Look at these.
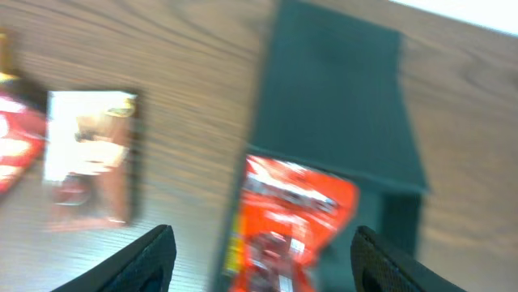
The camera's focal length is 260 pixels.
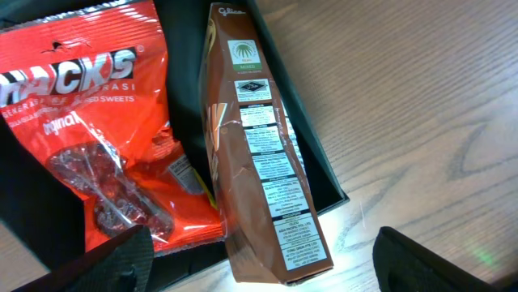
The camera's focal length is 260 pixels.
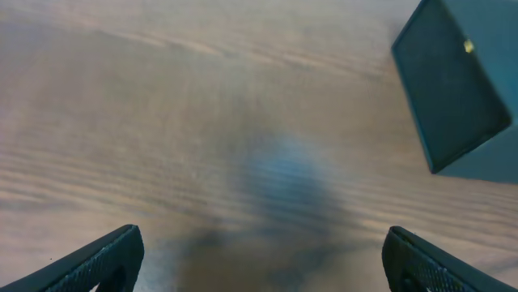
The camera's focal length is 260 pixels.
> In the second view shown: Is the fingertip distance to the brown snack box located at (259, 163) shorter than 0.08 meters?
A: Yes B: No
A: Yes
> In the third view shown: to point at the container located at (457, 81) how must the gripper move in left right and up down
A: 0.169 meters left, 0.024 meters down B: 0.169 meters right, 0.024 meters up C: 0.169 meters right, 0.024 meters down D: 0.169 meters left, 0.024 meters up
B: 0.169 meters right, 0.024 meters up
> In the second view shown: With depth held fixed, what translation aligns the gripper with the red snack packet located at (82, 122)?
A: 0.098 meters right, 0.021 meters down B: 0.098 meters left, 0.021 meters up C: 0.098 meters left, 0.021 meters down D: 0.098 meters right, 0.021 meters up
B: 0.098 meters left, 0.021 meters up
